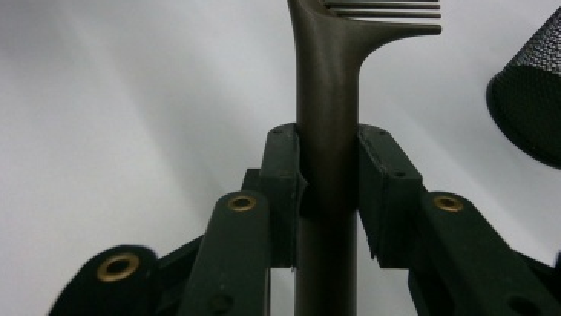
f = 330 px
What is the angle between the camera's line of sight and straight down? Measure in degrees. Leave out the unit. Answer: 29
